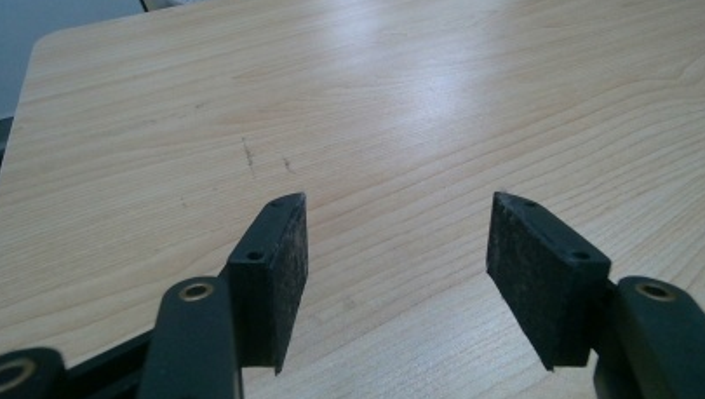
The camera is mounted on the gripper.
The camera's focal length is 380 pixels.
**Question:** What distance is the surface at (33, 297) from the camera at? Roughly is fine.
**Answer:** 18cm.

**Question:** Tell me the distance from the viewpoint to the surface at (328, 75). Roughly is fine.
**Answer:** 30cm.

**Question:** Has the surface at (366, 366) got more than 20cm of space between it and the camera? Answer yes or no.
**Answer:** No.

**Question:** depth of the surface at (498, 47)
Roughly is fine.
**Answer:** 31cm.

